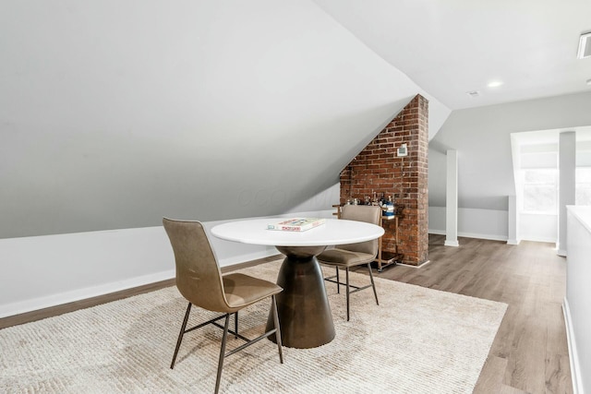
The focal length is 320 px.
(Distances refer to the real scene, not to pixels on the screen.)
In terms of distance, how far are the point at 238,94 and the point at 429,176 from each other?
5233 mm

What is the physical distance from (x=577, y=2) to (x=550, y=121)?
3.04 m

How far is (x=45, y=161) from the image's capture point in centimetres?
226

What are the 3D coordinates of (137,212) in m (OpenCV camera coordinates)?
(-1.65, 0.16, 3.29)

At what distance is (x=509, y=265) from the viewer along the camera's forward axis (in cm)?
448

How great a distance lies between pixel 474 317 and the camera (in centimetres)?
263

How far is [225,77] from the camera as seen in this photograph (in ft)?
7.80

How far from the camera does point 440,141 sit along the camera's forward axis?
5.82m

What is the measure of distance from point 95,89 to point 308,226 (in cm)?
161

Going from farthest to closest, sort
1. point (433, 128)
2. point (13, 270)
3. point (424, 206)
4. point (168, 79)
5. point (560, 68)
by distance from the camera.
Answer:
point (433, 128) > point (424, 206) > point (560, 68) > point (13, 270) > point (168, 79)

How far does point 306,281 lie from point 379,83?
2391mm

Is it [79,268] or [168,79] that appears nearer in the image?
[168,79]

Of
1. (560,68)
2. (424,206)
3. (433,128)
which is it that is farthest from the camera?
(433,128)

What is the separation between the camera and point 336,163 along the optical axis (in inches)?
185

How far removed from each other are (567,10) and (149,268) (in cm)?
447

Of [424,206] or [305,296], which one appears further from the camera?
[424,206]

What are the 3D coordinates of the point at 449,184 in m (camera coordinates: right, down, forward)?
(2.87, -0.24, 5.88)

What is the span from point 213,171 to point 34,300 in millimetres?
1976

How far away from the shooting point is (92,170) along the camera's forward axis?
253 cm

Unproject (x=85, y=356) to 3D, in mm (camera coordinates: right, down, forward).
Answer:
(-1350, 1027, 2025)

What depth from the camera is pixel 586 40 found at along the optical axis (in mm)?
2738

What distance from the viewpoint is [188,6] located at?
1833mm

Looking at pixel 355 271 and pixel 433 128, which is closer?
pixel 355 271
